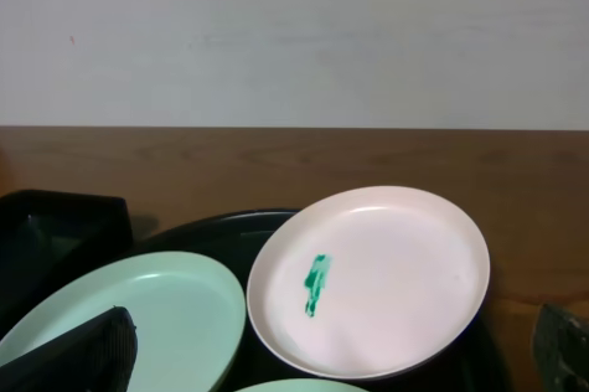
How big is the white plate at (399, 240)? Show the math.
Actual size: about 17.7 cm
Edge pixels: (250, 312), (487, 253)
Size in the image = sqrt((487 - 250)^2 + (312 - 253)^2) = 244 px
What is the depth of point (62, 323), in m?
0.32
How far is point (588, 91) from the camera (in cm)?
50.2
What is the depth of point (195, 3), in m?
0.60
